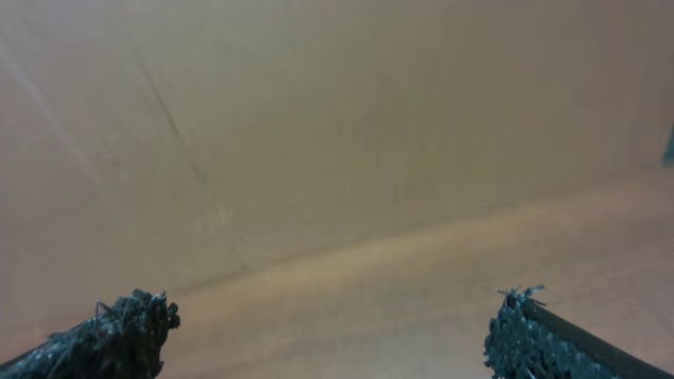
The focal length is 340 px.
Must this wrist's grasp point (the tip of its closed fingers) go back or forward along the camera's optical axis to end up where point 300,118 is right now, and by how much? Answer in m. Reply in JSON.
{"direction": "forward", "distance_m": 0.341}

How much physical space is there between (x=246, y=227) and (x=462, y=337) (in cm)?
32.4

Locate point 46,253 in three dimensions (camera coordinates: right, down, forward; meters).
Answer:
(-0.434, 0.099, 0.512)

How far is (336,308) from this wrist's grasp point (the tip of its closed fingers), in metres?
0.38

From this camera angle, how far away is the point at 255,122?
0.43 metres

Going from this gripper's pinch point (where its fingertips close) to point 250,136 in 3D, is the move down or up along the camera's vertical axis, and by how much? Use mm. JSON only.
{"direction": "up", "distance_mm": 102}

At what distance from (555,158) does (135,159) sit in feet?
1.92

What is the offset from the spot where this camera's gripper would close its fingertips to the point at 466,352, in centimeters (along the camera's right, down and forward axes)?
(14.1, 14.0, 26.6)

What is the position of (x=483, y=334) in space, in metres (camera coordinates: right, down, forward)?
(0.164, 0.161, 0.372)

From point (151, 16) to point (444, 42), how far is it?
33.3cm

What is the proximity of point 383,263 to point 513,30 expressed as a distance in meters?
0.34

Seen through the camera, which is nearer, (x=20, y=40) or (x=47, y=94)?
(x=20, y=40)

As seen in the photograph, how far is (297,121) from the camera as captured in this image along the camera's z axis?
0.44 metres

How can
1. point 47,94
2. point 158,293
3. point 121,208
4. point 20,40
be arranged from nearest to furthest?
point 20,40 < point 47,94 < point 121,208 < point 158,293

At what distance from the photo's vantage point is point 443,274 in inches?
17.91

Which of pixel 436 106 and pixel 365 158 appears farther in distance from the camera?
pixel 365 158

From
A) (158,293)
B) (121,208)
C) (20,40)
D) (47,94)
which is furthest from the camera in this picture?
(158,293)

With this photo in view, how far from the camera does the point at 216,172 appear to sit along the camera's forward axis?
0.47 meters

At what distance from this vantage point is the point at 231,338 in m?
0.46

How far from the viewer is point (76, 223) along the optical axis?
1.605 ft

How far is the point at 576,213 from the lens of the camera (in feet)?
1.58

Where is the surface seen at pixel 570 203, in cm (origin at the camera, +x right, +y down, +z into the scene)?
(34.8, 2.3, 49.8)

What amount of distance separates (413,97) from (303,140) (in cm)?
15.1

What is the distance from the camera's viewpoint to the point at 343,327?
1.398ft

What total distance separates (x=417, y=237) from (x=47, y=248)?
1.833 ft

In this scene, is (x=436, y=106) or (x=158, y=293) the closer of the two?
(x=436, y=106)

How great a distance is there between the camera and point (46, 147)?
431 millimetres
